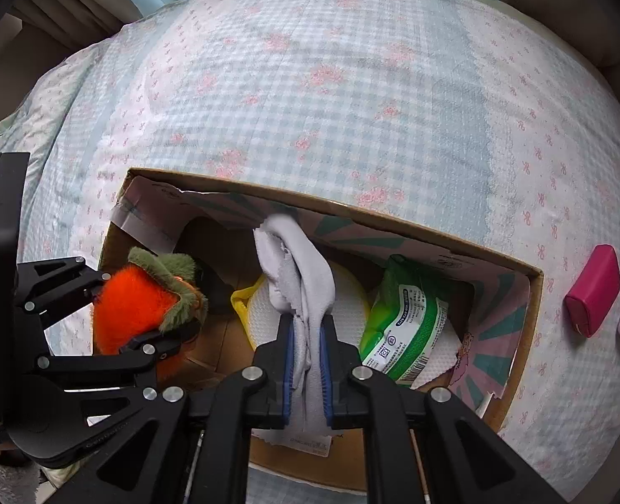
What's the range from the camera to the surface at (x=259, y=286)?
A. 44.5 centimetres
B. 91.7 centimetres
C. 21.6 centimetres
C
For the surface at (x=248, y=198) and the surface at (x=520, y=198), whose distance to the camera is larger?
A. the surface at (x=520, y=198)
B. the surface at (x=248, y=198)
A
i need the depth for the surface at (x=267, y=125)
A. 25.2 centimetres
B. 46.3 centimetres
A
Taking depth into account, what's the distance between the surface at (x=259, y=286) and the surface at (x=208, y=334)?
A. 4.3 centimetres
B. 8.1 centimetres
B
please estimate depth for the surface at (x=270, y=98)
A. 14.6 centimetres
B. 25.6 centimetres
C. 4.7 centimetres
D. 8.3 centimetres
B
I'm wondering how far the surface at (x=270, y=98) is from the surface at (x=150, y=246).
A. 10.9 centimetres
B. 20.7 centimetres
B
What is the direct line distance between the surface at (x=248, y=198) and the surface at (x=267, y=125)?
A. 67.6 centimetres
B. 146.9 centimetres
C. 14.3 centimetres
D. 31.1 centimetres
C
